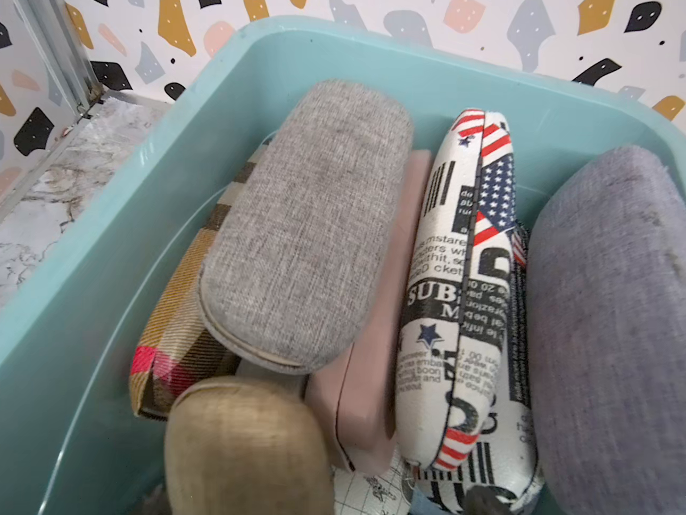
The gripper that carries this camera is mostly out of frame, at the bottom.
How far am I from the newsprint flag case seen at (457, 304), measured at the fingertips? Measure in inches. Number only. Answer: 3.1
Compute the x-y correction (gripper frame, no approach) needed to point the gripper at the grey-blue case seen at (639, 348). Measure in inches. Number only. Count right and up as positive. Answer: [4.0, 1.1]
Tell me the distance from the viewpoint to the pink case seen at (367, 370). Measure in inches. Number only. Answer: 5.4
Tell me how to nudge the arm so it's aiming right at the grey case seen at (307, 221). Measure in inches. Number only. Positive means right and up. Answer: [-0.1, 2.2]
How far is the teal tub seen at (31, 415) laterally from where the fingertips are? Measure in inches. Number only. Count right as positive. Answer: -3.4
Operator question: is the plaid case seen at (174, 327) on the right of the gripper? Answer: nope
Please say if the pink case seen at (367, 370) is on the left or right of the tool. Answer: right
